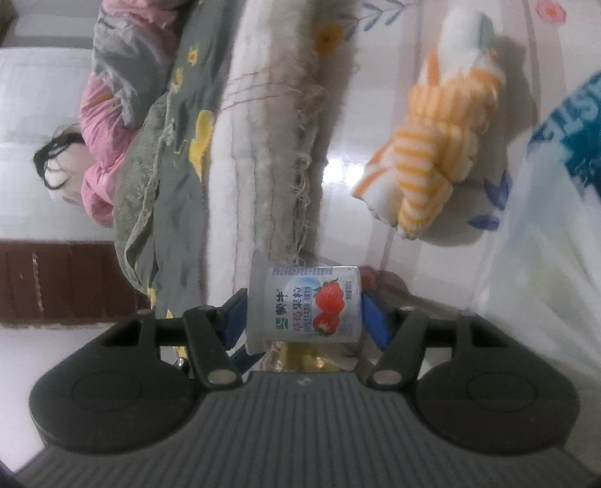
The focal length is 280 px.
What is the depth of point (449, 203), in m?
0.144
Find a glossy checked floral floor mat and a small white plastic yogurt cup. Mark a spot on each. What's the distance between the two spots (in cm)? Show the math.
Glossy checked floral floor mat: at (346, 180), depth ≈ 19.6 cm
Small white plastic yogurt cup: at (306, 306), depth ≈ 12.1 cm
Gap in the image plane ≈ 7.5 cm
Depth gap = 19.6 - 12.1 = 7.5 cm
Straight-line distance = sqrt(gap in the image plane^2 + depth gap^2) = sqrt(7.5^2 + 7.5^2) = 10.6 cm
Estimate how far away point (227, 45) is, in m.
0.244
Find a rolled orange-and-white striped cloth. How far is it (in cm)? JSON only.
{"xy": [436, 150], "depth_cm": 11.1}
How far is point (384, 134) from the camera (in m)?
0.174
